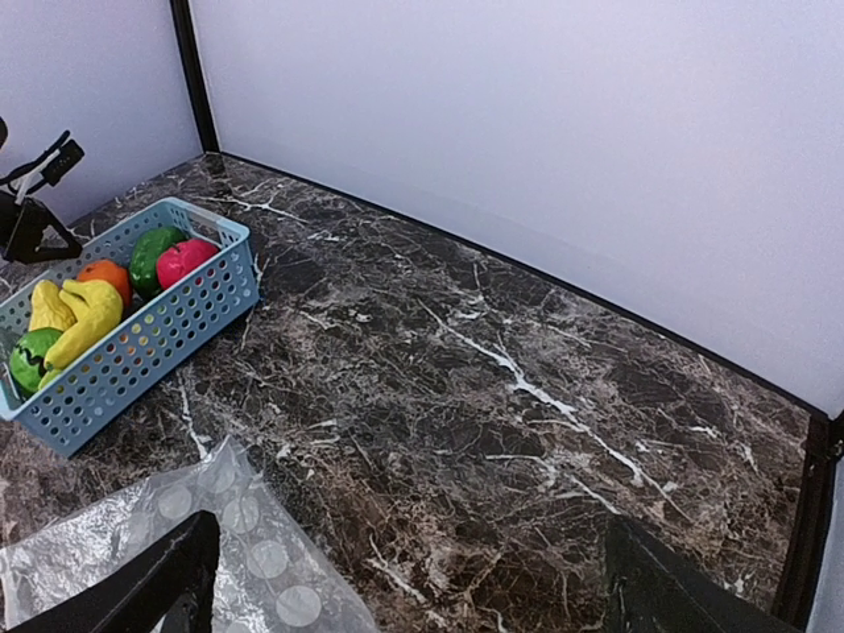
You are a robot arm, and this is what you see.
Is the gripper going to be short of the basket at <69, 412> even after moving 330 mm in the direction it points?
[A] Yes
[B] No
B
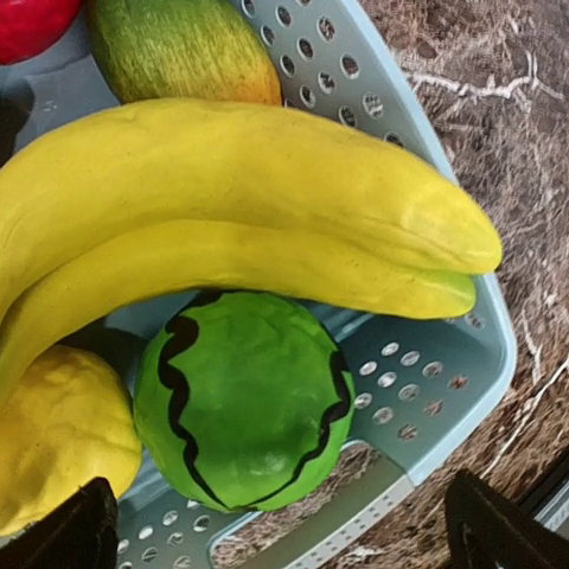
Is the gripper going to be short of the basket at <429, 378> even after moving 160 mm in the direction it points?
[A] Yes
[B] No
B
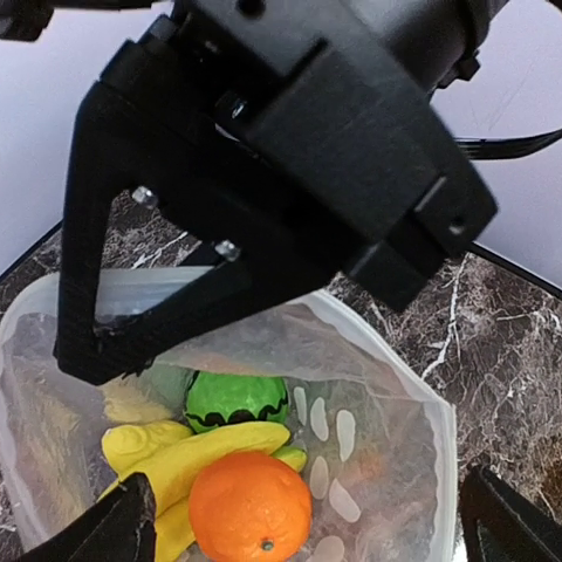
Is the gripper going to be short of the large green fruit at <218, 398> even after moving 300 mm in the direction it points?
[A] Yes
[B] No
B
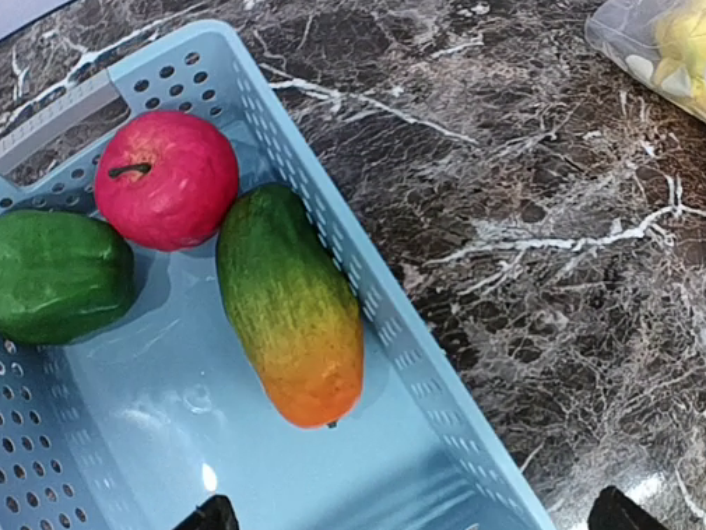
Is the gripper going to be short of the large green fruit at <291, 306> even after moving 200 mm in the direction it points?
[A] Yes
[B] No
B
